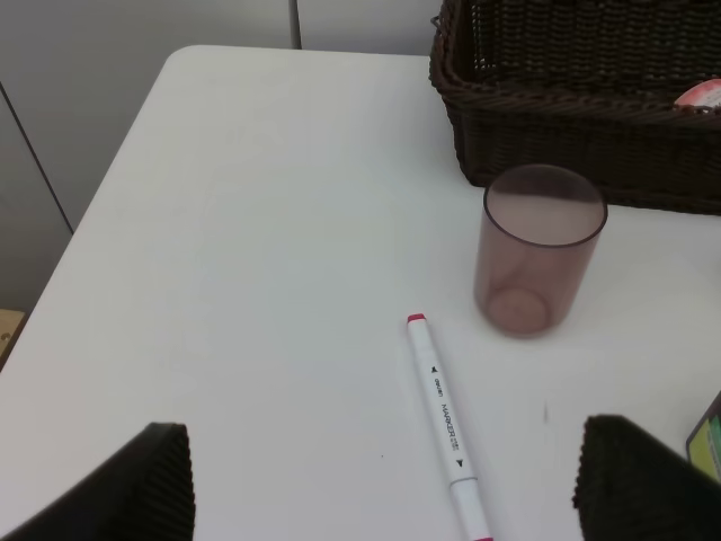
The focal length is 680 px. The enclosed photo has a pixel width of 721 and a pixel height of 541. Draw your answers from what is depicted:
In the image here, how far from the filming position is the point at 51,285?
1.442 feet

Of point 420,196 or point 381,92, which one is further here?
point 381,92

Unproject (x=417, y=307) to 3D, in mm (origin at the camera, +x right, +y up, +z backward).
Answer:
(36, -25, -423)

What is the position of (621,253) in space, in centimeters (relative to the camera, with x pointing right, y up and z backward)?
(17.0, 0.9, -44.7)

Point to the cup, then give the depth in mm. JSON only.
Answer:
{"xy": [540, 251], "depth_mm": 343}

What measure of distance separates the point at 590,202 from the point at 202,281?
24.0 centimetres

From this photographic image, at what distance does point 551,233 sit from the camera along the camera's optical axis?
371 millimetres

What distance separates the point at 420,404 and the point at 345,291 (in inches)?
3.59

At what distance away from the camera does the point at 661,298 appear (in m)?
0.422

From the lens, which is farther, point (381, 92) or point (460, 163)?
point (381, 92)

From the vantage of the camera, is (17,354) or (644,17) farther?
(644,17)

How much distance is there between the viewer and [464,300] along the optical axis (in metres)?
0.425

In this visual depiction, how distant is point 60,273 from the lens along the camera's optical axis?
447 mm

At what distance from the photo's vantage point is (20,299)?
1.062m

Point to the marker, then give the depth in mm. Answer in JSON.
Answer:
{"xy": [447, 423], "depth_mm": 359}

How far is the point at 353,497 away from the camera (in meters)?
0.346

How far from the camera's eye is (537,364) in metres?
0.394

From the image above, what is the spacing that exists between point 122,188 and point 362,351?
22.5 centimetres

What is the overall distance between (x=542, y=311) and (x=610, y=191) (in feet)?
0.422
